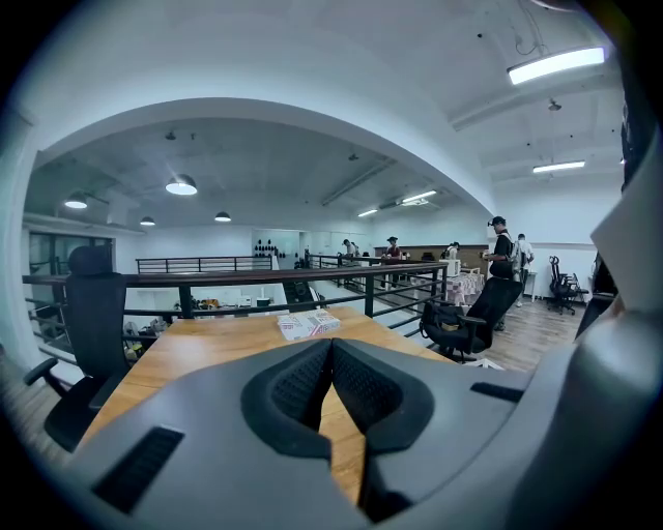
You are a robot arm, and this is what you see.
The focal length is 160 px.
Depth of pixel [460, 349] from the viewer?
approximately 1.08 metres
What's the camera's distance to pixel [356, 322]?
approximately 0.78 metres
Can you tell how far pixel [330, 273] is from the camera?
approximately 1.12 metres
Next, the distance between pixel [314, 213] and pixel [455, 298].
approximately 5.93 metres
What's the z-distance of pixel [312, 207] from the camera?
approximately 6.54 metres
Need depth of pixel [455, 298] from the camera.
approximately 1.99 metres
